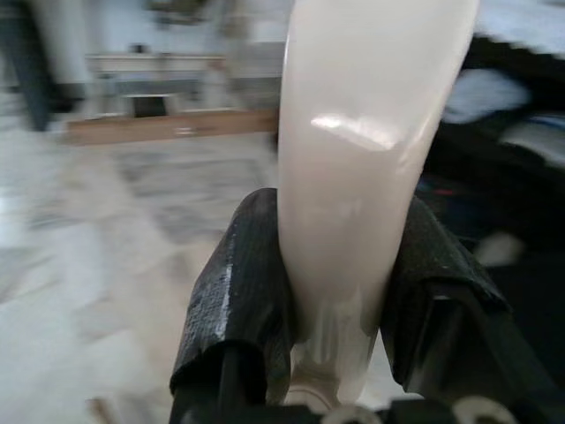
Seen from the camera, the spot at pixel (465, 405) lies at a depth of 3.6in.
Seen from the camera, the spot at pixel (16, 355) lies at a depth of 32.0in.
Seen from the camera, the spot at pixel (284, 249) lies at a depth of 2.5in.
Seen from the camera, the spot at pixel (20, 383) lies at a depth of 30.8in.
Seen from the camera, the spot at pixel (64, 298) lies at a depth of 36.1in.
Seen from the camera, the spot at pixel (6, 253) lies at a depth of 40.0in.
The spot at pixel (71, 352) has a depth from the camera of 32.5in.
